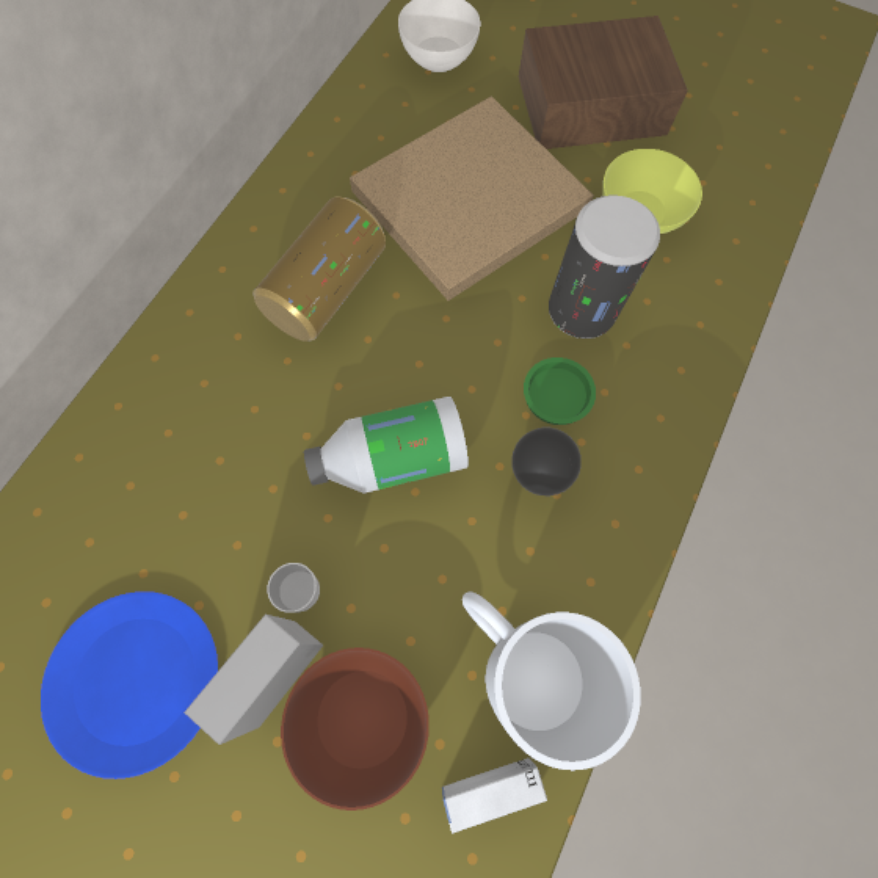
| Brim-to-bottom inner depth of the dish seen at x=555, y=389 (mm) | 8mm |
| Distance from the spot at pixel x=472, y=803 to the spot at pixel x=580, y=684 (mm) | 119mm |
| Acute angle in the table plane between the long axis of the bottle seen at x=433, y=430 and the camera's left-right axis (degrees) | 15° |
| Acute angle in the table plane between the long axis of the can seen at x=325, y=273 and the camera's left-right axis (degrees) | 59° |
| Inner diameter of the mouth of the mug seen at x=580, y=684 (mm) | 79mm |
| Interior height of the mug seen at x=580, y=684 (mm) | 109mm |
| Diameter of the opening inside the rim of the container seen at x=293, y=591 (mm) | 35mm |
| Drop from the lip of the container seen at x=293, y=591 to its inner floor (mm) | 26mm |
